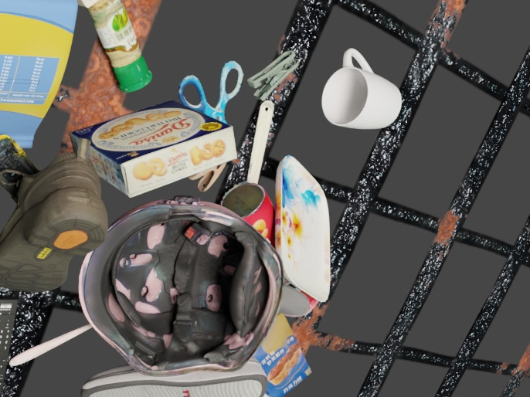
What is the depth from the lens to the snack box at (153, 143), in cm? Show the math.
Edge pixels: (95, 171), (230, 125)
Physical size across the view ~ 16.6 cm
Size in the image = sqrt((230 - 95)**2 + (171 - 125)**2) = 143 px
Focal length ~ 710 px
Depth = focal length * physical size / size in the image = 710 * 16.6 / 143 = 82.4 cm
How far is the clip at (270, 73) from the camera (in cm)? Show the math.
Edge pixels: (253, 95), (298, 60)
Physical size across the view ~ 7.5 cm
Size in the image = sqrt((298 - 253)**2 + (95 - 60)**2) = 57 px
Depth = focal length * physical size / size in the image = 710 * 7.5 / 57 = 93.4 cm
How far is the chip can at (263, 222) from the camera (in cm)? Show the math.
Edge pixels: (236, 184), (307, 313)
Physical size across the view ~ 21.3 cm
Size in the image = sqrt((307 - 236)**2 + (313 - 184)**2) = 147 px
Depth = focal length * physical size / size in the image = 710 * 21.3 / 147 = 102.9 cm
